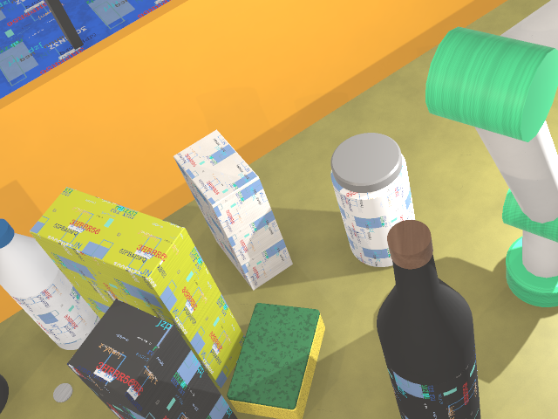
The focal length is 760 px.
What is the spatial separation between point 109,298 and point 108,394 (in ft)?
0.445

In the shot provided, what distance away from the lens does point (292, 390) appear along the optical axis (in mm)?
761

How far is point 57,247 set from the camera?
28.40 inches

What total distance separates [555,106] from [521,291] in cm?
29.1

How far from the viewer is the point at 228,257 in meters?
0.931

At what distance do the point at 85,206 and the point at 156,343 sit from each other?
17.0cm

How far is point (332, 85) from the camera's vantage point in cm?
123.0

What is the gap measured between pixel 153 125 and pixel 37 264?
0.344m

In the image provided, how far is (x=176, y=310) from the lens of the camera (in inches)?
27.91

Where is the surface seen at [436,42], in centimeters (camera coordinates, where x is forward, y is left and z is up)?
(130.1, -27.0, 28.6)

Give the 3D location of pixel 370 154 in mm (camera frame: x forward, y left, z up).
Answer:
(781, -94, 56)

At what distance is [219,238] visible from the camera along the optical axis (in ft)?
2.955

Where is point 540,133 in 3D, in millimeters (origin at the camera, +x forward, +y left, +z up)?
(535, -184, 54)

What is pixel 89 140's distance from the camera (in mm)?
1041

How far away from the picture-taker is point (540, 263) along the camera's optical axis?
2.489 feet

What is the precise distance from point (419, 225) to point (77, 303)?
1.575 ft

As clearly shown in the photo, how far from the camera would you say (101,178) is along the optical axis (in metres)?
1.091

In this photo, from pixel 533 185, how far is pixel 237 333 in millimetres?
364
